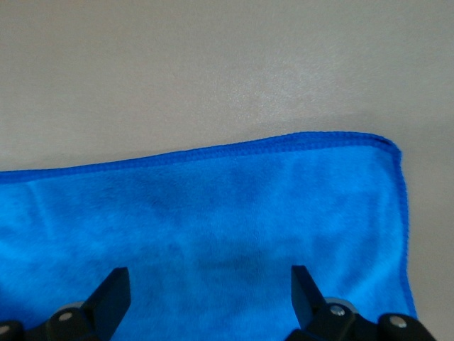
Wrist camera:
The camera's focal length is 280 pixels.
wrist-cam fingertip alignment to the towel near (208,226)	0.2 cm to the left, 2.0 cm up.
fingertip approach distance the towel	2.4 cm.
